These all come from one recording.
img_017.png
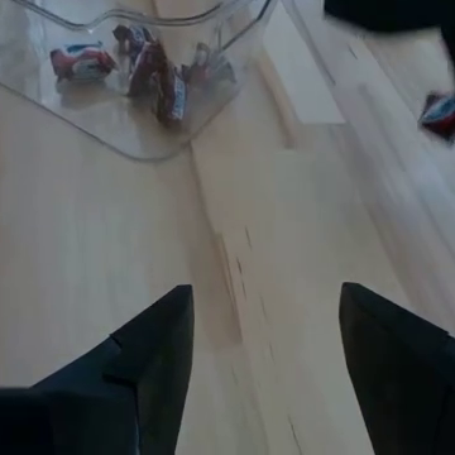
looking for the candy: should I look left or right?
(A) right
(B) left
B
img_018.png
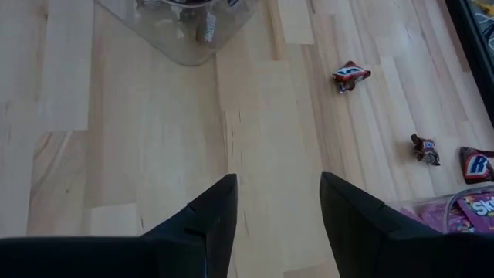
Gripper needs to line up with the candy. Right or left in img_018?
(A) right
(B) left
A
